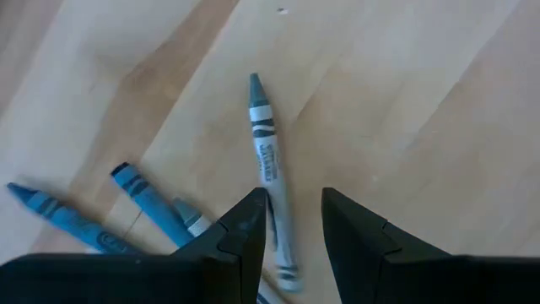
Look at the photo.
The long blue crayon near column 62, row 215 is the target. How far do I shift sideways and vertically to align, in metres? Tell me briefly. Shift 0.096 m left and 0.006 m down.
